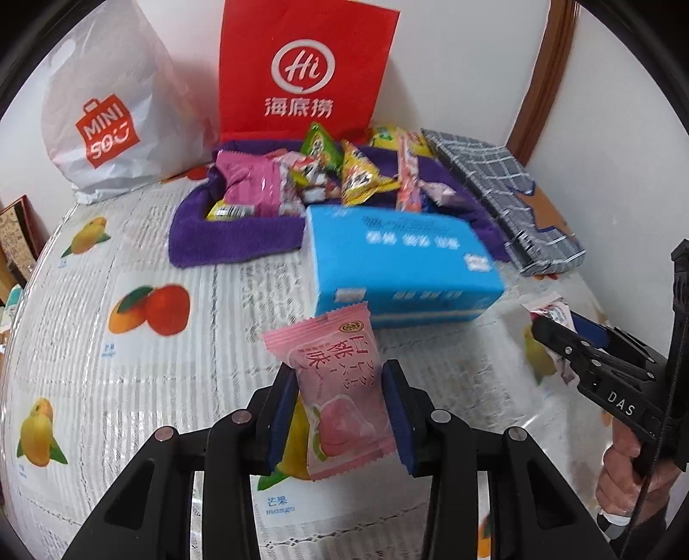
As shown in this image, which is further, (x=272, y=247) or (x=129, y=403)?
(x=272, y=247)

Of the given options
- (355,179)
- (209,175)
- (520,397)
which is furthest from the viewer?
(355,179)

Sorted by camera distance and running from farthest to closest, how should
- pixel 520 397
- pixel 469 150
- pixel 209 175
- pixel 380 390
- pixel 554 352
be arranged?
pixel 469 150 > pixel 209 175 > pixel 520 397 > pixel 554 352 > pixel 380 390

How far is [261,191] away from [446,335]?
204 mm

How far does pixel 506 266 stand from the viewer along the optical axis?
0.297 meters

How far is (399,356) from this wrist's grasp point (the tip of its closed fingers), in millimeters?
79

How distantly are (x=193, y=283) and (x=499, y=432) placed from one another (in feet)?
0.923

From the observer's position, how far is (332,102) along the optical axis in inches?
11.74

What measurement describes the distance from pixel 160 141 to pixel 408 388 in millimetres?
383

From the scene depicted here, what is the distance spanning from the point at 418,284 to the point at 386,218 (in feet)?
0.209

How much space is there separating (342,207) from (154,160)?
28.5 centimetres

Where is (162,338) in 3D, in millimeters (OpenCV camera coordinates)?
(-135, 30, 167)

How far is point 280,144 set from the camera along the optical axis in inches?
12.97

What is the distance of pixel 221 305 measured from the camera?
19.6 centimetres

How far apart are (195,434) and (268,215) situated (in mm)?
192

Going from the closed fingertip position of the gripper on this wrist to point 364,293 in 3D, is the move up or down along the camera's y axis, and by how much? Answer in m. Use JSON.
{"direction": "up", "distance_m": 0.038}

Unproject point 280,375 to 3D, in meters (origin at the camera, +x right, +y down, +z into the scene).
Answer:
(-0.024, 0.031, 0.102)

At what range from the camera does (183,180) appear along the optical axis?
0.295m

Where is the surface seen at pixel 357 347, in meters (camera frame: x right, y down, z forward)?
(0.008, 0.022, 0.118)

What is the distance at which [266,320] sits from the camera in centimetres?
19.5

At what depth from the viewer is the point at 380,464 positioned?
5.58 inches

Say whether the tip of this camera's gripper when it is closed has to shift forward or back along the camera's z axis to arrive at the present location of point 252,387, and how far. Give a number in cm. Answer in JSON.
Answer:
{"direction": "forward", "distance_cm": 3.2}

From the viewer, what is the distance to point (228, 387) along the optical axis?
15.9 centimetres

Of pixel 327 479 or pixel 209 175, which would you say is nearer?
pixel 327 479

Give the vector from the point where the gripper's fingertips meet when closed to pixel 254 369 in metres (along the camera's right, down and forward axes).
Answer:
(-0.058, 0.013, 0.040)

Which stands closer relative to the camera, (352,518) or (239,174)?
(352,518)

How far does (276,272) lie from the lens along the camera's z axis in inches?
8.80
